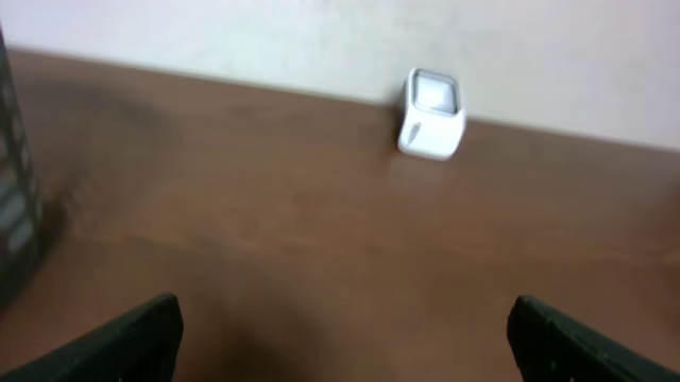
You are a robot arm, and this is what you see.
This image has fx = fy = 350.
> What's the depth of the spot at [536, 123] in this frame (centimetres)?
~70.5 cm.
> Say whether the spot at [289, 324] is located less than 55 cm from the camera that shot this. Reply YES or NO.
YES.
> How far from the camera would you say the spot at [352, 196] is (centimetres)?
~41.1 cm.
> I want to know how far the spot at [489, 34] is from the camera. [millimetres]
~575 mm.
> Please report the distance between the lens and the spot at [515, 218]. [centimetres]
~45.1 cm.
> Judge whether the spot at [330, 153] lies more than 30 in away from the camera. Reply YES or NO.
NO.
